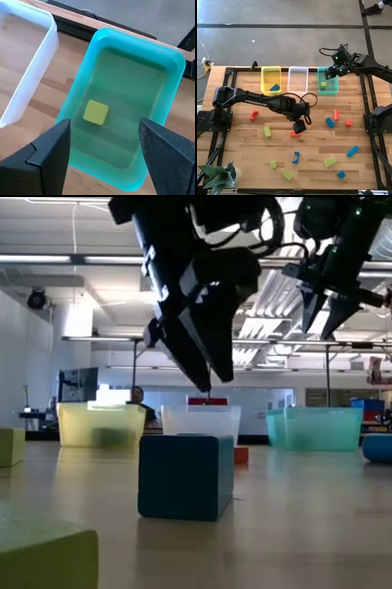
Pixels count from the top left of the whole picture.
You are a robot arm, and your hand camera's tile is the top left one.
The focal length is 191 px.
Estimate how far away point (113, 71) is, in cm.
32.0
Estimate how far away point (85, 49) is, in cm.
33.3
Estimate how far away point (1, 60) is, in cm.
34.7
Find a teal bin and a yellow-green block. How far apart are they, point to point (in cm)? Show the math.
Teal bin: at (165, 63), depth ≈ 28.9 cm
Yellow-green block: at (96, 112), depth ≈ 27.9 cm
Gap in the image plane ≈ 12.8 cm
Depth gap = 28.9 - 27.9 = 1.0 cm
Total distance = sqrt(gap in the image plane^2 + depth gap^2) = sqrt(12.8^2 + 1.0^2) = 12.8 cm
